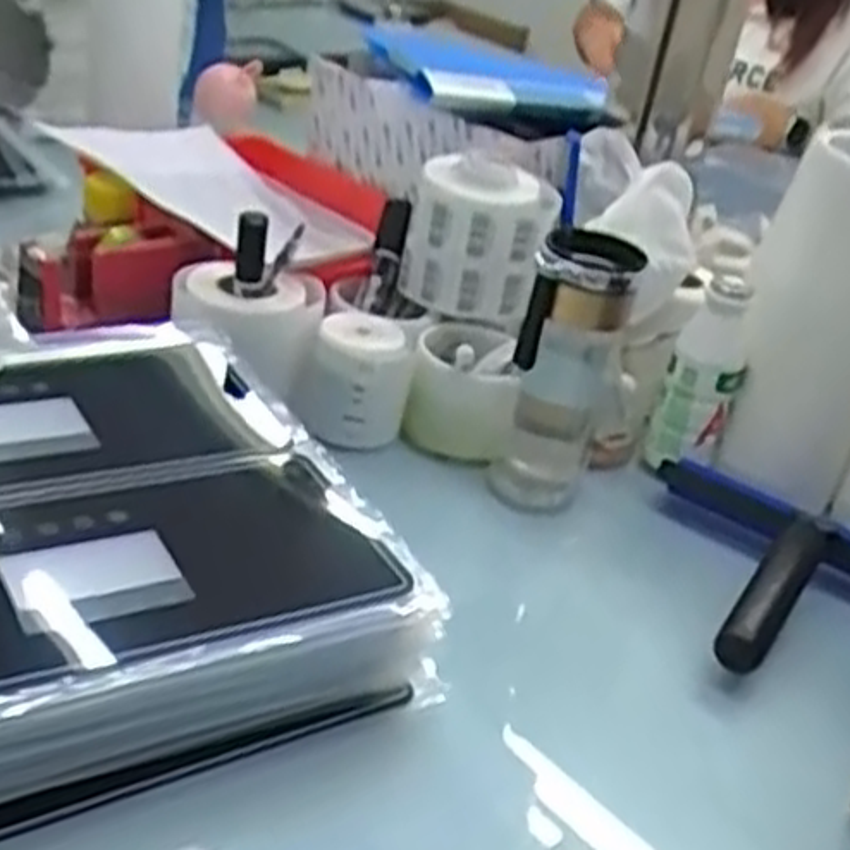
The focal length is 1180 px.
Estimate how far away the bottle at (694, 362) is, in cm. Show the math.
Edges: (721, 274), (657, 470)
Real span ≈ 14.6 cm
Span in the image = √((721 - 657)² + (470 - 274)²) = 206 px
Depth = focal length · real span / span in the image = 1180 · 14.6 / 206 = 83.6 cm
